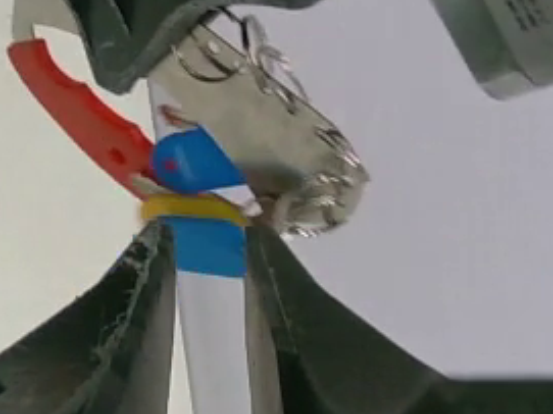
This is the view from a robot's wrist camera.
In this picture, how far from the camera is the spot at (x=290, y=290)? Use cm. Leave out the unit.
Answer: 10.8
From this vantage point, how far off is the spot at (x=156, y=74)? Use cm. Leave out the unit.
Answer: 23.6
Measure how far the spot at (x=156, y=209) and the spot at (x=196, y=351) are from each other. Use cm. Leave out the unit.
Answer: 60.4
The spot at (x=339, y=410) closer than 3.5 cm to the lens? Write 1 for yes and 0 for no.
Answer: 0
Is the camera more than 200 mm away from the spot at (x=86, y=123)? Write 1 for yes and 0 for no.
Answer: 1
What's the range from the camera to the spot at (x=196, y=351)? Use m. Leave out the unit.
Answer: 0.854
